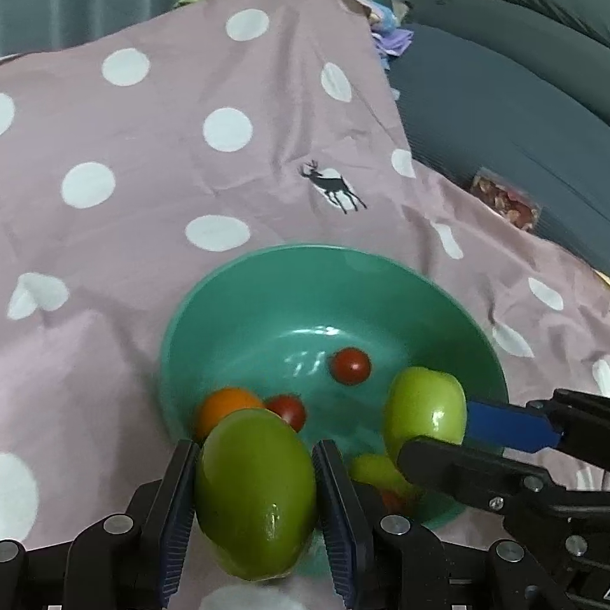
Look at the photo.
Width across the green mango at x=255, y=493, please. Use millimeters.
32
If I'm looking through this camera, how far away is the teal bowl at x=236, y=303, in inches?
10.5
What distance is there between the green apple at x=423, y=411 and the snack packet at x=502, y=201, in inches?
21.7
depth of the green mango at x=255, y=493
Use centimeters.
9.1
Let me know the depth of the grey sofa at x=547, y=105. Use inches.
18.9
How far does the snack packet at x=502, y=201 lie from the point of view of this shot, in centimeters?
49.6
